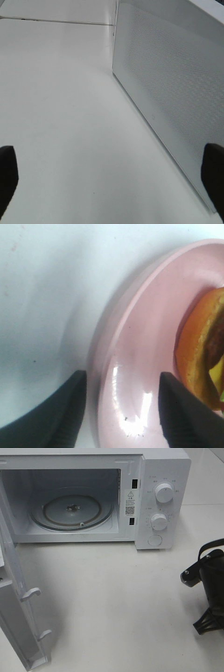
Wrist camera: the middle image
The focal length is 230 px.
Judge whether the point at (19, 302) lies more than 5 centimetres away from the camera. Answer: yes
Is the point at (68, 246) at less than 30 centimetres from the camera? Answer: yes
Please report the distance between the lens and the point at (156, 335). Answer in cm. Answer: 17.7 centimetres
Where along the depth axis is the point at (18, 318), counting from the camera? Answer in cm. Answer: 12.5 centimetres
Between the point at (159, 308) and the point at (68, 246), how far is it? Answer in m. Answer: 0.080 metres
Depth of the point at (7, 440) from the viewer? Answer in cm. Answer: 6.7 centimetres
